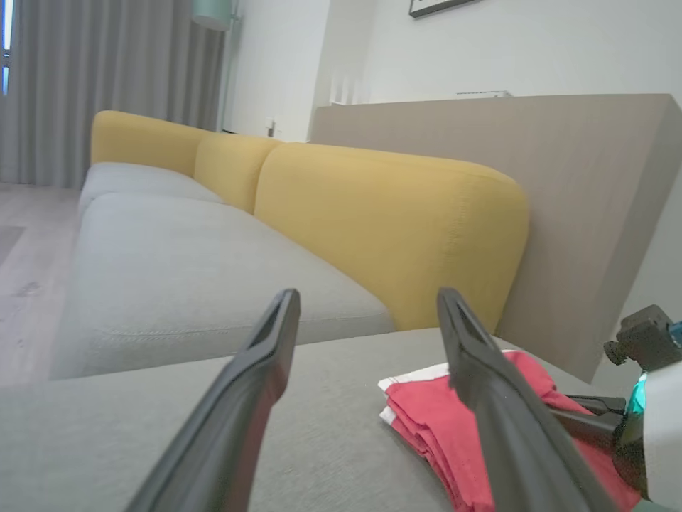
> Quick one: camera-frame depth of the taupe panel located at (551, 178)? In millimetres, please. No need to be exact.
834
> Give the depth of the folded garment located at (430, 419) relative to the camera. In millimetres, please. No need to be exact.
285
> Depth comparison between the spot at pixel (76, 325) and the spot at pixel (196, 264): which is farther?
spot at pixel (196, 264)
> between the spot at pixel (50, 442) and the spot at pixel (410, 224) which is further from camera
spot at pixel (410, 224)
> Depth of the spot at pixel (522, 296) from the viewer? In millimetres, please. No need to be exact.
870
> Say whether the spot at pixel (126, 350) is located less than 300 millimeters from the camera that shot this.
no
